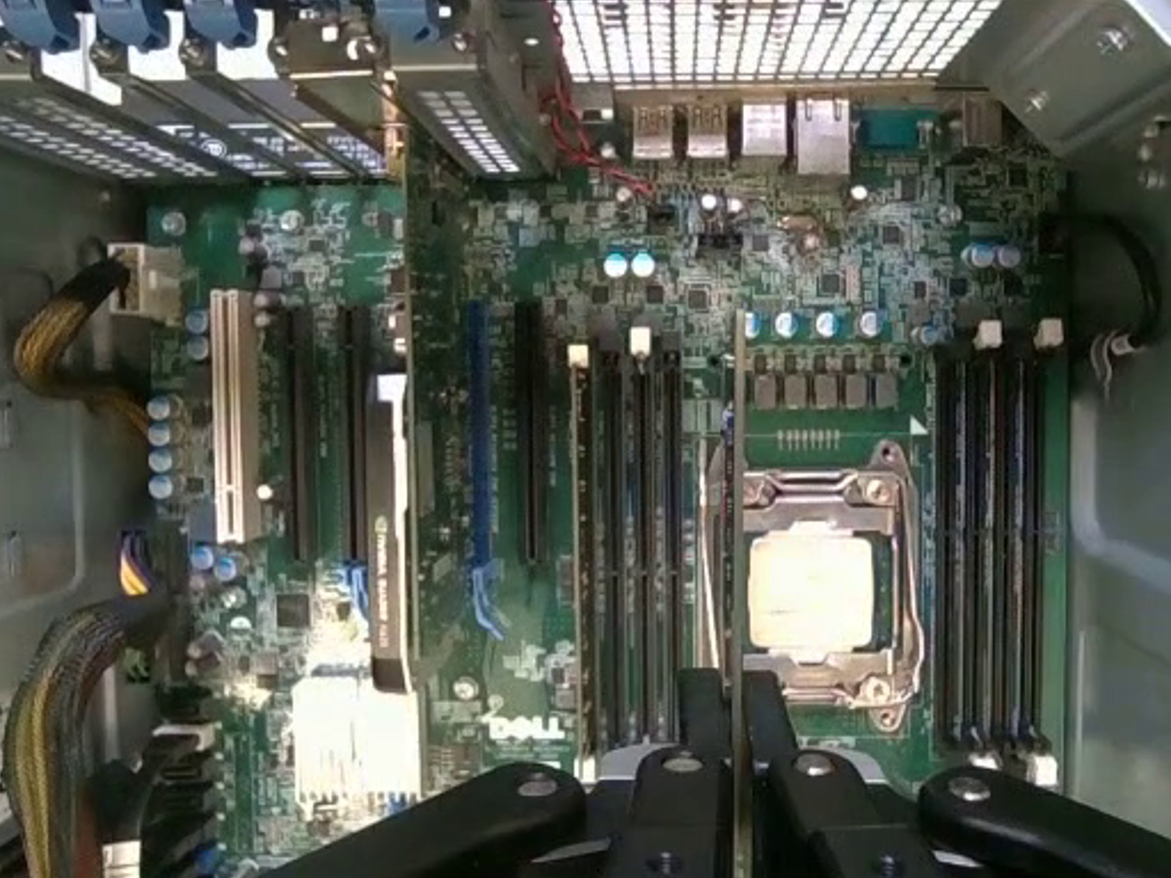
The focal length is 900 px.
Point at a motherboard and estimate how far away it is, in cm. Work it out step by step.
Position in the image: (511, 451)
Edge pixels: (167, 535), (1065, 462)
Size in pixels = √((1065 − 167)² + (535 − 462)²) = 901 px
Real size ≈ 31.4 cm
Distance = focal length × real size ÷ size in pixels = 900 × 31.4 ÷ 901 = 31.4 cm
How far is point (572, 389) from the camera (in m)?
0.284
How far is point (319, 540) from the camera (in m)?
0.318
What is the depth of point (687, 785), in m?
0.104
